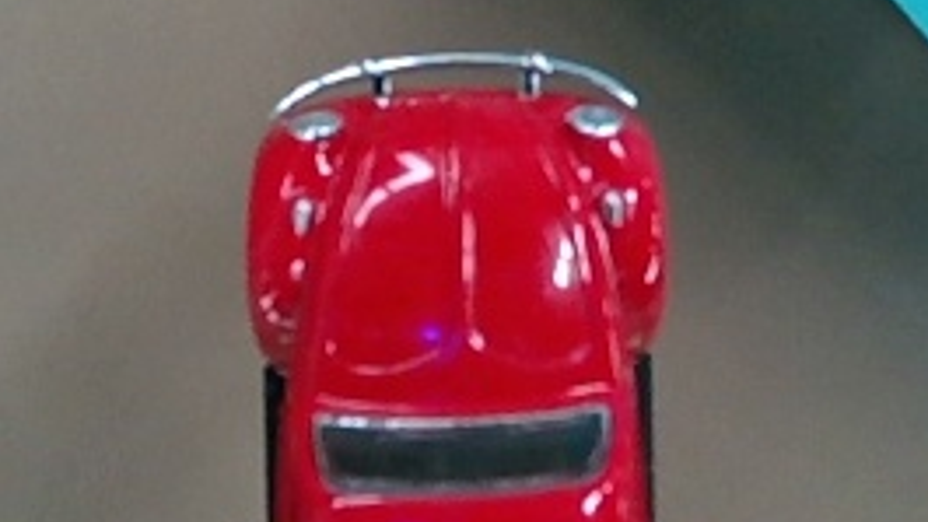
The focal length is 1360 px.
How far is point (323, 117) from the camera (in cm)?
14.0
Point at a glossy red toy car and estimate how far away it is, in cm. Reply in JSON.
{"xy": [456, 236], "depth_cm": 13.0}
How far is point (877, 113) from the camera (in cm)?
32.1
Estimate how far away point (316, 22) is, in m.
0.27
